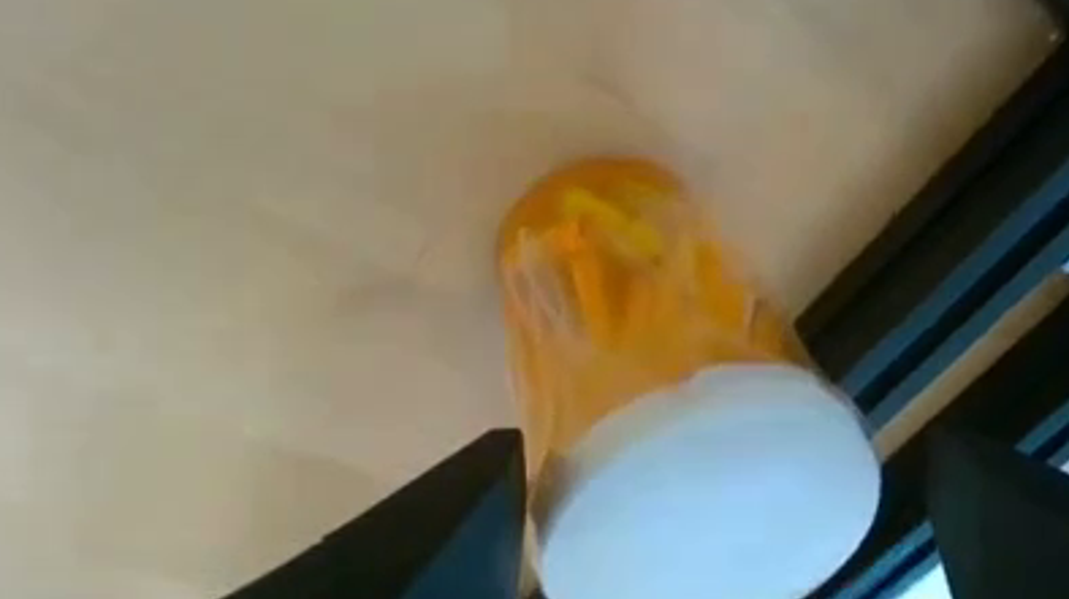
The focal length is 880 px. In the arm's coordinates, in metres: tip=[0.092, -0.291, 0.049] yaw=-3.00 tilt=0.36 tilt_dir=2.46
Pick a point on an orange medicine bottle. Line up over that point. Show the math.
Orange medicine bottle: pixel (636, 296)
Going straight down, the gripper lands at: (720, 482)
Gap right in the picture ≈ -0.006 m
Gap up in the picture ≈ 0.015 m
Picture right, in the arm's axes = (cos(yaw), sin(yaw)) = (cos(-3.00), sin(-3.00)) = (-0.990, -0.141)
Picture up, in the arm's axes = (-sin(yaw), cos(yaw)) = (0.141, -0.990)
Move = gap right × picture right + gap up × picture up = -0.006 × (-0.990, -0.141) + 0.015 × (0.141, -0.990) = (0.008, -0.014) m
New position = tip + move = (0.092, -0.291) + (0.008, -0.014) = (0.100, -0.305) m
Length of the move = √(0.008² + (-0.014)²) = 0.016 m
Lined up before moving (within 0.02 m)? 0.016 < 0.02, so yes
